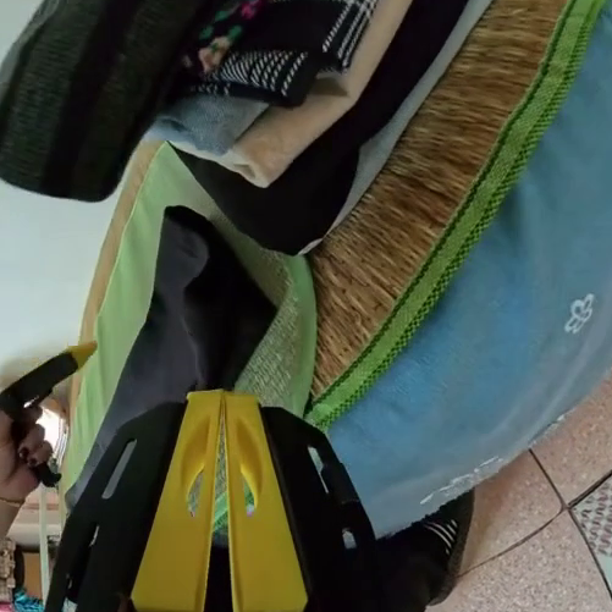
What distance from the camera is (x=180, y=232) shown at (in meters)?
0.323

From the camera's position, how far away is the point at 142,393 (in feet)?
1.189

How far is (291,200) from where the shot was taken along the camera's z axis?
17.4 cm

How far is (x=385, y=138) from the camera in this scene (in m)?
0.183

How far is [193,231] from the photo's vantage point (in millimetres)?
312

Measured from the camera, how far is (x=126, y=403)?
37.2 centimetres
